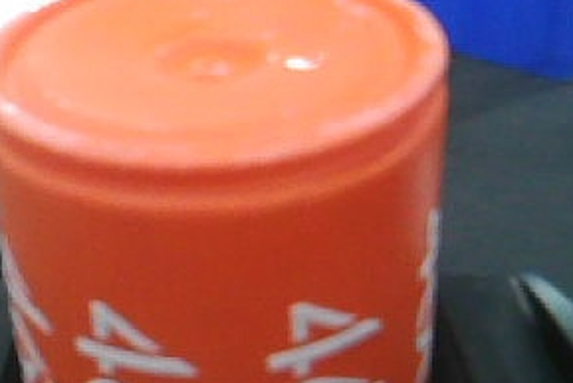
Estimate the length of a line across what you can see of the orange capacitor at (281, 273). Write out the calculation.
Physical size ≈ 3.9 cm
Endpoints: (4, 273), (435, 273)
Size in pixels = 435 - 4 = 431 px
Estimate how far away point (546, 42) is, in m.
0.770
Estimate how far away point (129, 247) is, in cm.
7.7
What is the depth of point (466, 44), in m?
0.831
